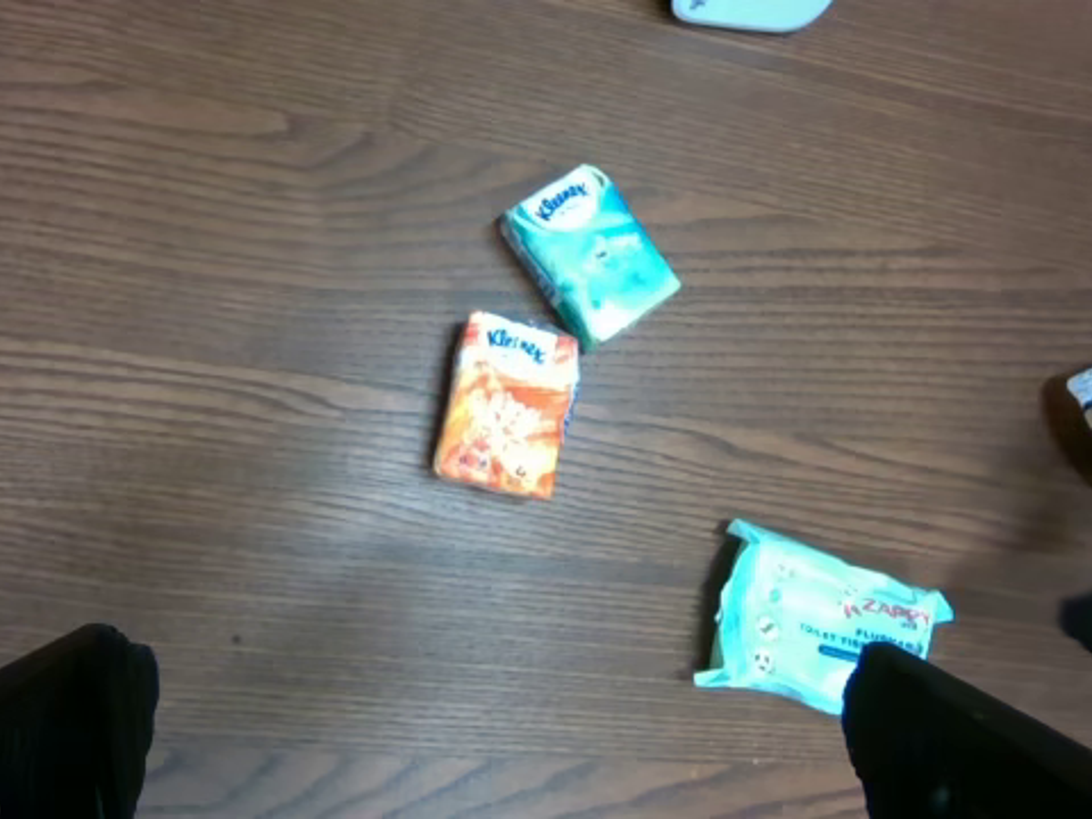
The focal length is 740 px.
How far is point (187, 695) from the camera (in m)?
0.303
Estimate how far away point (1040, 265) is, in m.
0.434
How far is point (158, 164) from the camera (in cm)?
32.6
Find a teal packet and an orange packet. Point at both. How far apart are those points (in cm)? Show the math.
Teal packet: pixel (806, 606), depth ≈ 34.4 cm
Orange packet: pixel (515, 383), depth ≈ 31.9 cm
Difference across the image ≈ 17.1 cm
Depth difference = 34.4 - 31.9 = 2.5 cm
Straight-line distance = √(difference across the image² + depth difference²) = √(17.1² + 2.5²) = 17.3 cm
